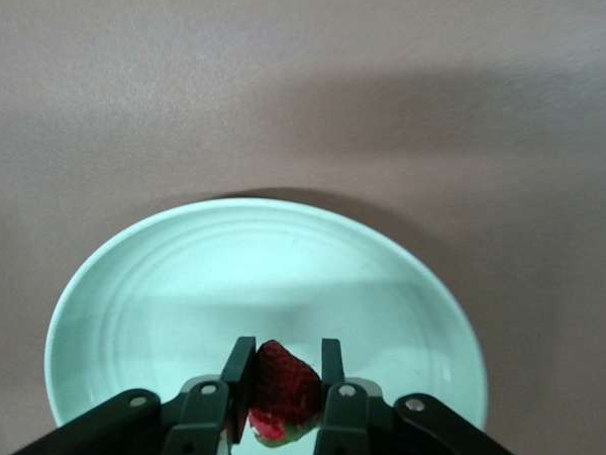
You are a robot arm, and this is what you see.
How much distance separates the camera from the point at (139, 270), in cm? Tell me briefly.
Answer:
Maybe 17.8 cm.
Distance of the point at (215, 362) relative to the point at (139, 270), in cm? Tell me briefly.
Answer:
Approximately 5.9 cm.
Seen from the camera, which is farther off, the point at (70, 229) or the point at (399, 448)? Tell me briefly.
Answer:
The point at (70, 229) is farther.
